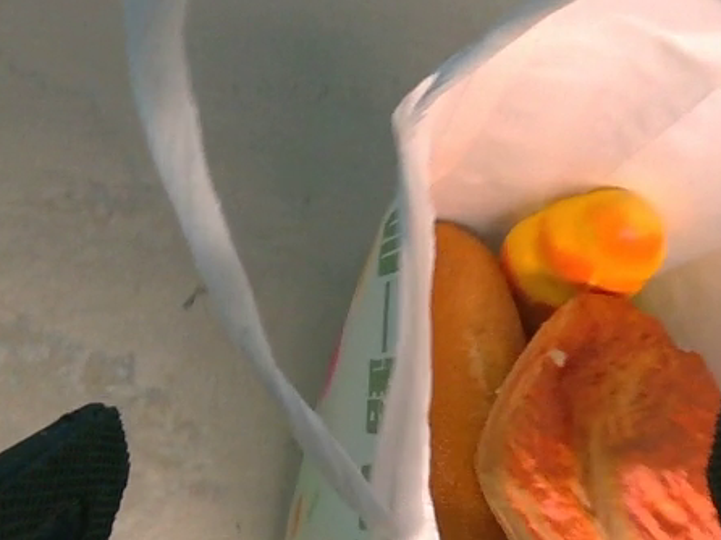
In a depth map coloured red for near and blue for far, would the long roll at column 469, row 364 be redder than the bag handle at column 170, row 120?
yes
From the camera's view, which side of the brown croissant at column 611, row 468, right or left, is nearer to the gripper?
left
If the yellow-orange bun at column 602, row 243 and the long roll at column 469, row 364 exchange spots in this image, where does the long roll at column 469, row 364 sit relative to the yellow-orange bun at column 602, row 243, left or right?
right
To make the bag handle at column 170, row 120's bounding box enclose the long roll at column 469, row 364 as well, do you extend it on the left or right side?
right
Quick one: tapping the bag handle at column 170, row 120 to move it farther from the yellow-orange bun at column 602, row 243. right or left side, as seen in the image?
right
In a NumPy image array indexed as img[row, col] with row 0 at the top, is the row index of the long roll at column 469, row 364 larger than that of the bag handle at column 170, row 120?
yes
